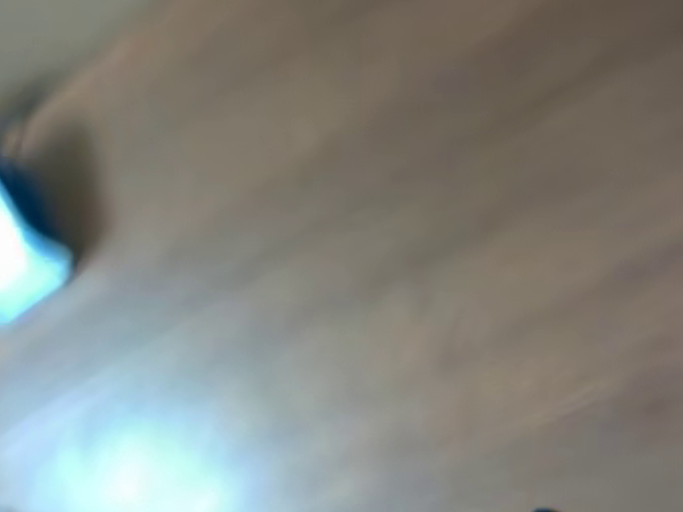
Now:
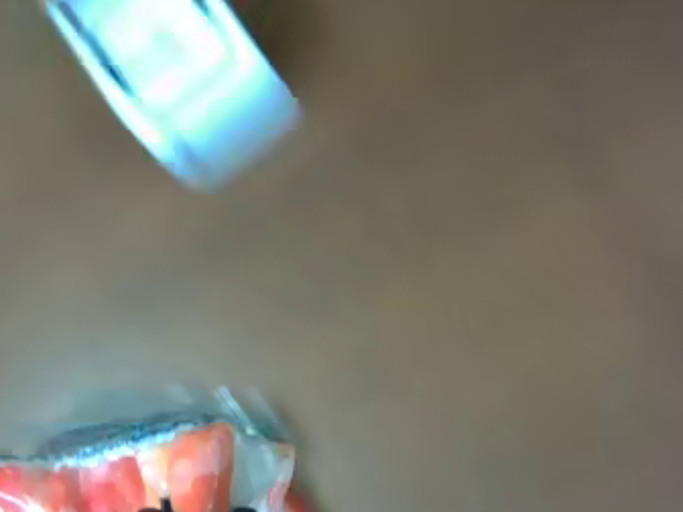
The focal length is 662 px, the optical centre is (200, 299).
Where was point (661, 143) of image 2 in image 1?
[307, 342]
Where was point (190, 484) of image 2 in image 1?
moved
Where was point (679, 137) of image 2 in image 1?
[318, 339]
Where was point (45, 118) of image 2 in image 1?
out of view
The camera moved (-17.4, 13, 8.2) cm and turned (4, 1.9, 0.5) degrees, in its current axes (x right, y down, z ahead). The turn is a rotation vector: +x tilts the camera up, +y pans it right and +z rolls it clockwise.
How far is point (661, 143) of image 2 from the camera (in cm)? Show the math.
Match in image 1: (307, 342)
Lens distortion: small
Without the rotation = (307, 342) rotated by (-4, -1.9, -0.5) degrees = (286, 388)
Shift in x = 286 − 661 = -375 px
Pixels from centre = 286 − 200 = 86 px
Depth = (focal length × move right − pixels from centre × move ahead) / shift = (662 × (-17.4) − 86 × 8.2) / (-375) = (-11518.8 − 705.2) / (-375) = -12224 / (-375) = 32.6 cm
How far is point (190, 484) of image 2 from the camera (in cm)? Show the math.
Match in image 1: it moved, so can't triangulate
Depth ≈ 9.5 cm
